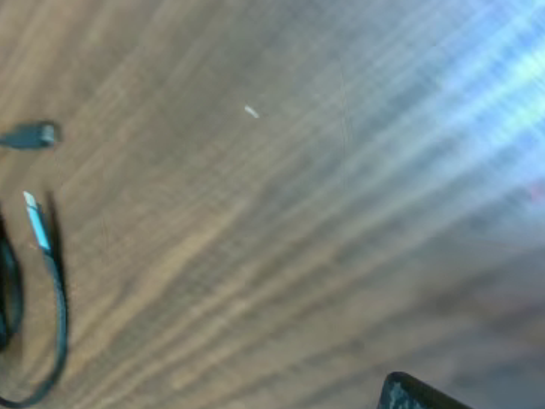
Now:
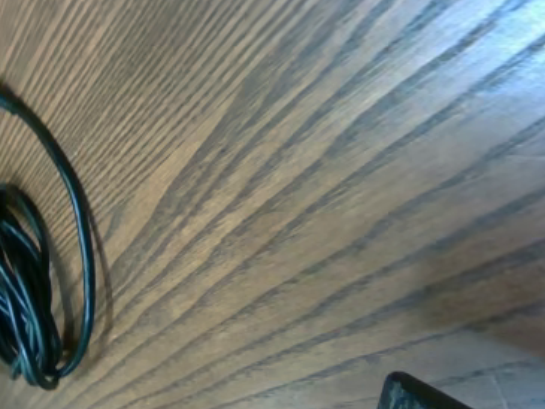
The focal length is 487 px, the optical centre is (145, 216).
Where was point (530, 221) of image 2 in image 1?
[507, 341]
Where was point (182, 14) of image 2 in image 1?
[210, 119]
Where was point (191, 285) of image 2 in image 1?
[195, 361]
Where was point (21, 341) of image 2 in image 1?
moved
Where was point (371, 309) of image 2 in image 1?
[364, 402]
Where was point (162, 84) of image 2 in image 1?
[185, 175]
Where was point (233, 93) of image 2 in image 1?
[251, 194]
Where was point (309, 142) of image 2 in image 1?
[317, 247]
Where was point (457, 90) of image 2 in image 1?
[448, 223]
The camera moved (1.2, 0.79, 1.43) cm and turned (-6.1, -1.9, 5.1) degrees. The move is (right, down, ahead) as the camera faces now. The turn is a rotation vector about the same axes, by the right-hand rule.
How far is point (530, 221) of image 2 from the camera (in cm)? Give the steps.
Match in image 1: (507, 341)
Lens distortion: too large to triangulate
Depth by eye ~ 8.9 cm
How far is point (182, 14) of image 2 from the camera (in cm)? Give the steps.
Match in image 1: (210, 119)
Lens distortion: small
With the camera's turn undone = (210, 119) rotated by (6.1, 1.9, -5.1) degrees = (217, 57)
Disparity in y = 57 - 14 = 43 px
Pixels from centre = 57 - 216 = -159 px
Depth = (focal length * move down - pixels from centre * move ahead) / disparity = (487 * 0.79 - (-159) * 1.43) / 43 = (384.73 - (-227.37)) / 43 = 612.1 / 43 = 14.2 cm
